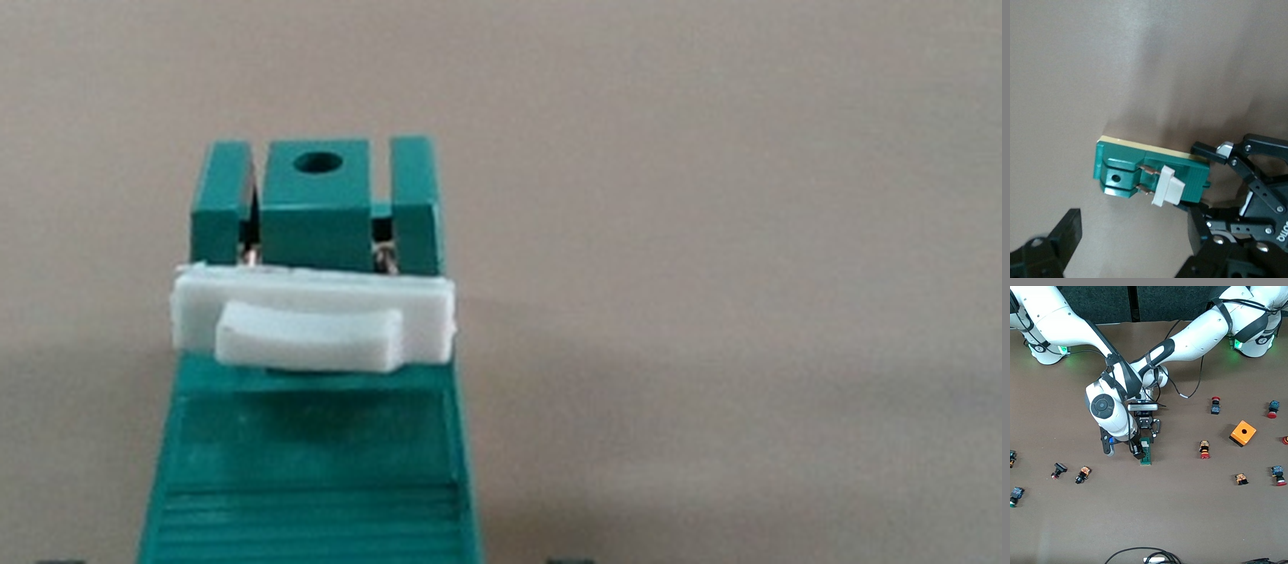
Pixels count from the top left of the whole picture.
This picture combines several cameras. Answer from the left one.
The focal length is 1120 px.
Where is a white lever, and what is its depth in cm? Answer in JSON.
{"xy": [317, 323], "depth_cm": 14.7}
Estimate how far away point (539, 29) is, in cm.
39.7
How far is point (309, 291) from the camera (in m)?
0.15
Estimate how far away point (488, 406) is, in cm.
21.1
